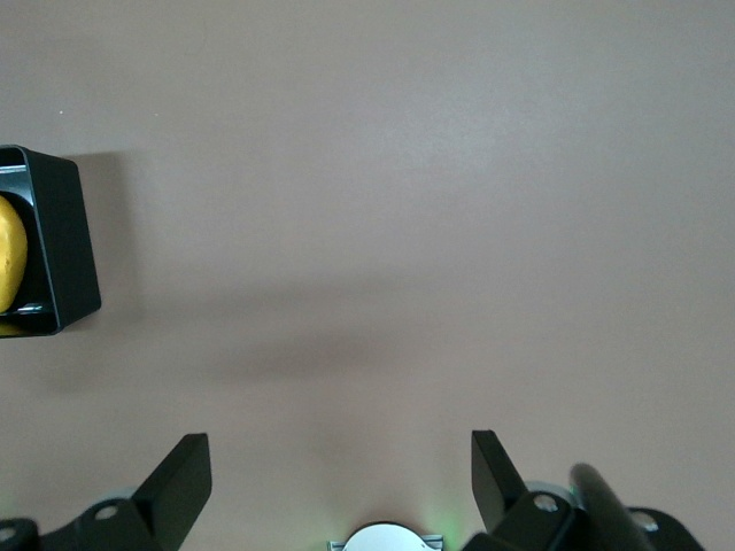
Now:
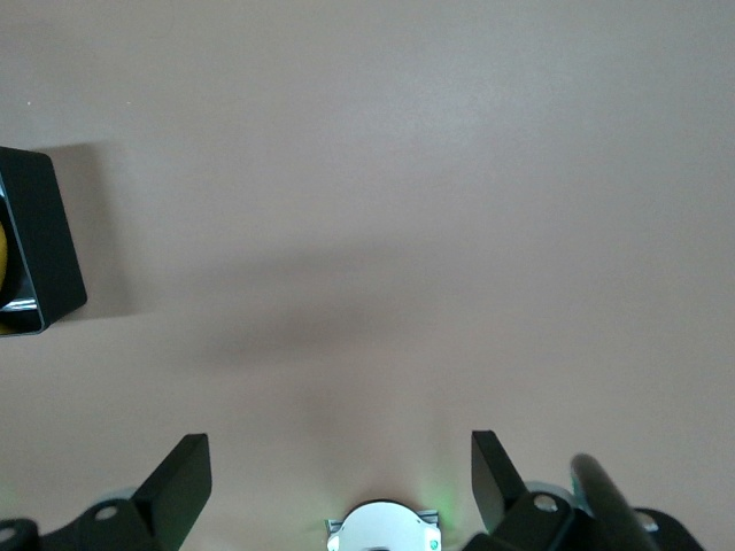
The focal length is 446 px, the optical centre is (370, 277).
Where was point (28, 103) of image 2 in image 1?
[60, 113]
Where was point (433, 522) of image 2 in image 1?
[438, 548]
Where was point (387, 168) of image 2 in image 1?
[404, 186]
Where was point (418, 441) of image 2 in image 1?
[425, 462]
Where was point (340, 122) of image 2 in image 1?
[360, 140]
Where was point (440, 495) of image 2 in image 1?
[445, 519]
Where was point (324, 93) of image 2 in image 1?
[345, 112]
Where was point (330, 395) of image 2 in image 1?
[337, 411]
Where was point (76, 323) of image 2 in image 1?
[89, 327]
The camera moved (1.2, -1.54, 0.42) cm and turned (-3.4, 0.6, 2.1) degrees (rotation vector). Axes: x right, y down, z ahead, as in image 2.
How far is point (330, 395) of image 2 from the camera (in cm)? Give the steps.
In image 1: (337, 411)
Lens distortion: small
Without the rotation = (337, 411) rotated by (3.4, -0.6, -2.1) degrees = (337, 384)
Parallax in y = 384 − 395 = -11 px
Pixels from centre = 384 − 277 = 107 px
Depth = (focal length × move down − pixels from centre × move ahead) ÷ parallax = (446 × (-1.54) − 107 × 0.42) ÷ (-11) = (-686.84 − 44.94) ÷ (-11) = -731.78 ÷ (-11) = 66.5 cm
